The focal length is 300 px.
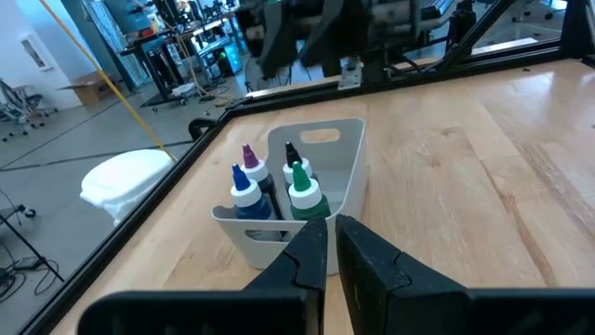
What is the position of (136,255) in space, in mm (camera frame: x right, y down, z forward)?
(-230, 118, 421)

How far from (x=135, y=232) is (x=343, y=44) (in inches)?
16.44

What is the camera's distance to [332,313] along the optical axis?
27.4 centimetres

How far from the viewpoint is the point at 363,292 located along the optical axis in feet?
0.249

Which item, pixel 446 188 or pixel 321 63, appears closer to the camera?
pixel 321 63

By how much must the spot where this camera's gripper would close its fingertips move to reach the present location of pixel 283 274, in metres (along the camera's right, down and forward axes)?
(-0.014, 0.003, -0.045)

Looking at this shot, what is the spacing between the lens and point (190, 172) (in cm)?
59.9

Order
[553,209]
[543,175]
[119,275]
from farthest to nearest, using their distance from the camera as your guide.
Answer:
[119,275], [543,175], [553,209]

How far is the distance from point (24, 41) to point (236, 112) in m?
5.528

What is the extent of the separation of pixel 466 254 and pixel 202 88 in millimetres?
4254

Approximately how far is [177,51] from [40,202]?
7.989 ft

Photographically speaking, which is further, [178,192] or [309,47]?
[178,192]

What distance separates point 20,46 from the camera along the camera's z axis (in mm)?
4382

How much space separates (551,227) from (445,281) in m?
0.313

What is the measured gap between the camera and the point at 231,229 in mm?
288

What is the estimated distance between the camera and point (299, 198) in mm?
263

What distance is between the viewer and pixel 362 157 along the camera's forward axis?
362mm

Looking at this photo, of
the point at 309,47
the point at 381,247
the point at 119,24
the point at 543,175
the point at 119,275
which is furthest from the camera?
the point at 119,24

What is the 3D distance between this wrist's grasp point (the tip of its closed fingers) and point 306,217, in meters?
0.160

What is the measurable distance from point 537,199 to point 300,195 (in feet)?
0.854

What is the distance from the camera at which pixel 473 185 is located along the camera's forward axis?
0.362 meters

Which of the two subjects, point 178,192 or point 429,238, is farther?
point 178,192

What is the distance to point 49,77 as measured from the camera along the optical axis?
4664mm

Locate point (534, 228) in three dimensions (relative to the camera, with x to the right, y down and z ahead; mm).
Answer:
(229, 56, 292)

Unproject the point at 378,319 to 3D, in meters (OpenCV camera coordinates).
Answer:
(0.017, 0.033, 0.066)

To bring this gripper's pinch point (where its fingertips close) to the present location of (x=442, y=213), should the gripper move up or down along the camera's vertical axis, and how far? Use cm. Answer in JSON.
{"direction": "down", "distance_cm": 2.8}

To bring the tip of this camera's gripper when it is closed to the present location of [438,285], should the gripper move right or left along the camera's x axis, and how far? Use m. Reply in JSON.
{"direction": "right", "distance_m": 0.017}
